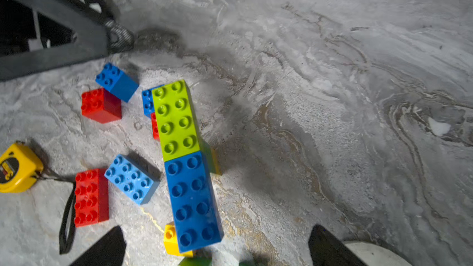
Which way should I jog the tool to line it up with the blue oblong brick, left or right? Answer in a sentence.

The blue oblong brick lies to the gripper's left.

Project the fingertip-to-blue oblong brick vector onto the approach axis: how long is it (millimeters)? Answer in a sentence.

The approach-axis offset between the TCP and the blue oblong brick is 43 millimetres.

